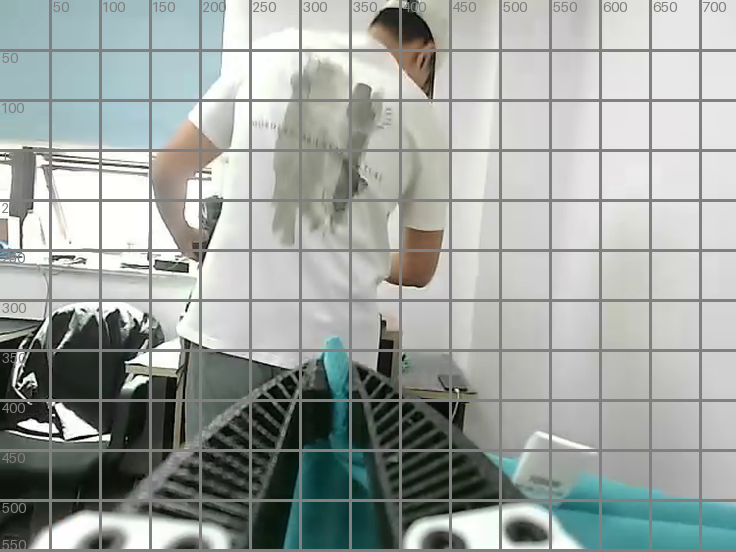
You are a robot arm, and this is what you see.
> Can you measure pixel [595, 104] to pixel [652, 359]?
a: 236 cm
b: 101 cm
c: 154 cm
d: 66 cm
d
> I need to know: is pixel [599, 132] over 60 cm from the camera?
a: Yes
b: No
a
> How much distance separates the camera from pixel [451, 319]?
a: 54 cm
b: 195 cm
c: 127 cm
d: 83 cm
b
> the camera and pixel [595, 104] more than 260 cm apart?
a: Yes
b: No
b
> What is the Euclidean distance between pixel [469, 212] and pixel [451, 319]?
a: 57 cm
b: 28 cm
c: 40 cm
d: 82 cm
c
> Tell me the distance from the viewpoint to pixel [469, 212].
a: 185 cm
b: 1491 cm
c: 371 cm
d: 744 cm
a
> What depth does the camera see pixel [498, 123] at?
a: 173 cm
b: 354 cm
a
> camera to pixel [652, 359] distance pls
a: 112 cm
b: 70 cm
a
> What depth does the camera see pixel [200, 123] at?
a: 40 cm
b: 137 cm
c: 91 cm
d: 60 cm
c
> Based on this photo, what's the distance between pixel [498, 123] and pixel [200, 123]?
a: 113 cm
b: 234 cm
a
